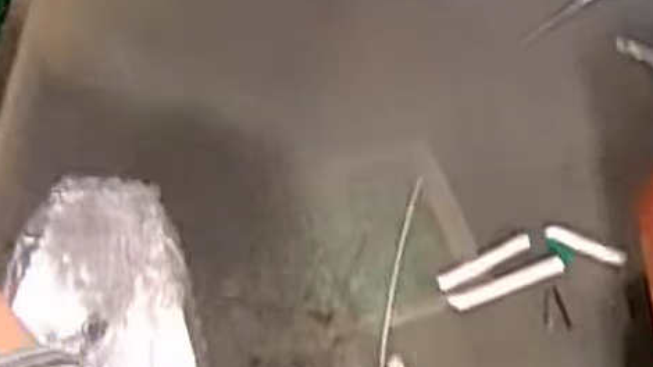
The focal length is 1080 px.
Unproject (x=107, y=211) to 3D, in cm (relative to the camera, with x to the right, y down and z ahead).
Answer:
(-6.5, 0.8, 32.3)

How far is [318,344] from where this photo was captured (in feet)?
1.103

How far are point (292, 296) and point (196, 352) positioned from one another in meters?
0.041

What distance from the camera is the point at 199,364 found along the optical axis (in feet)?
1.032

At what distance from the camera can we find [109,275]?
0.316 metres

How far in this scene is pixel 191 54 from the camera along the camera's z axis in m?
0.384

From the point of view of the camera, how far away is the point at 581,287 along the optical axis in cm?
35.8

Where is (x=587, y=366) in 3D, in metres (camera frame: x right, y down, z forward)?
(0.083, 0.058, 0.346)

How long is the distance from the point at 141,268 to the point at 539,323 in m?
0.129

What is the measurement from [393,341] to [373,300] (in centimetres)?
1.4

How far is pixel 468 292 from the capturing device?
1.151ft

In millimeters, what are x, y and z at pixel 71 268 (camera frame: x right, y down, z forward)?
(-74, 25, 317)

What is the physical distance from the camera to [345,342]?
33.6 cm

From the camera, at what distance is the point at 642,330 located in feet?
1.151

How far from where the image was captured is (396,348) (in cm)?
33.8

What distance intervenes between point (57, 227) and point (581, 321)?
0.169 m
